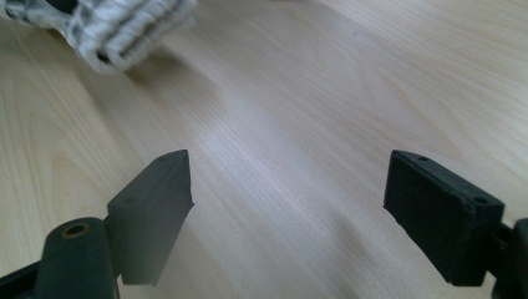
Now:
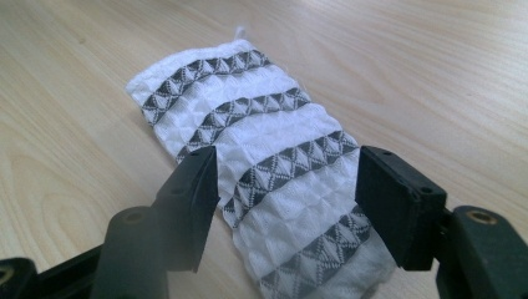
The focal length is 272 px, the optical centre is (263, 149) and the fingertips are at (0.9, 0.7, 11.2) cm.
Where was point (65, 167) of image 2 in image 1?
[105, 179]
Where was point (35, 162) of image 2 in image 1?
[76, 168]
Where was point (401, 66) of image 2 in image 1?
[480, 118]
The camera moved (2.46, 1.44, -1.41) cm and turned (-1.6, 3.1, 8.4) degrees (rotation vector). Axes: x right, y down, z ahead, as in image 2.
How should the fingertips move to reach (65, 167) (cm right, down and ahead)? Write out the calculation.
In image 1: (105, 179)
Lens distortion: small
With the camera's turn undone = (105, 179) rotated by (1.6, -3.1, -8.4) degrees = (91, 197)
Disparity in y = 197 - 167 = 30 px
Pixels from centre = 197 - 149 = 48 px
Depth = (focal length * move down - pixels from centre * move ahead) / disparity = (272 * 1.44 - 48 * (-1.41)) / 30 = (391.68 - (-67.68)) / 30 = 459.36 / 30 = 15.3 cm
Right of the camera ~ -11.3 cm
Down from the camera ~ 1.0 cm
Offset = (right, down, depth) - fingertips = (-11.3, 1.0, 15.3) - (0.9, 0.7, 11.2) = (-12.2, 0.3, 4.1) cm
Between the fingers? no
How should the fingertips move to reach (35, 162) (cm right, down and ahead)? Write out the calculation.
In image 1: (76, 168)
Lens distortion: small
With the camera's turn undone = (76, 168) rotated by (1.6, -3.1, -8.4) degrees = (59, 190)
Disparity in y = 190 - 162 = 28 px
Pixels from centre = 190 - 149 = 41 px
Depth = (focal length * move down - pixels from centre * move ahead) / disparity = (272 * 1.44 - 41 * (-1.41)) / 28 = (391.68 - (-57.81)) / 28 = 449.49 / 28 = 16.1 cm
Right of the camera ~ -13.7 cm
Down from the camera ~ 0.8 cm
Offset = (right, down, depth) - fingertips = (-13.7, 0.8, 16.1) - (0.9, 0.7, 11.2) = (-14.6, 0.1, 4.9) cm
Between the fingers? no
